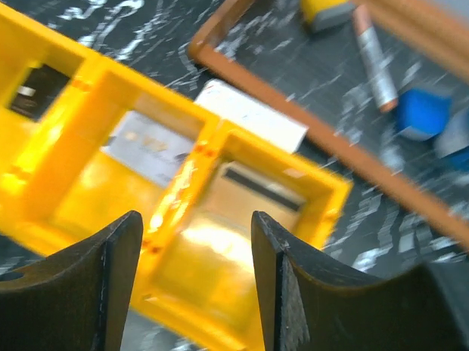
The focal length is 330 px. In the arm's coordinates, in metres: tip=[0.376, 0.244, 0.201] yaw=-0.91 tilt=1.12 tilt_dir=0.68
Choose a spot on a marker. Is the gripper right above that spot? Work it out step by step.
Marker: pixel (386, 94)
Spot straight below the gripper: (209, 241)
Error right in the image ≈ 0.187 m
Error up in the image ≈ 0.149 m
Image right, in the arm's axes = (cos(yaw), sin(yaw)) = (cos(-0.91), sin(-0.91)) = (0.614, -0.790)
Image up, in the arm's axes = (-sin(yaw), cos(yaw)) = (0.790, 0.614)
Move = error right · image right + error up · image up = 0.187 · (0.614, -0.790) + 0.149 · (0.790, 0.614) = (0.233, -0.056) m
New position = tip + move = (0.376, 0.244) + (0.233, -0.056) = (0.609, 0.188) m
Distance to move = √(0.233² + (-0.056)²) = 0.240 m
Lined up (within 0.02 m)? 0.240 ≥ 0.02, so no
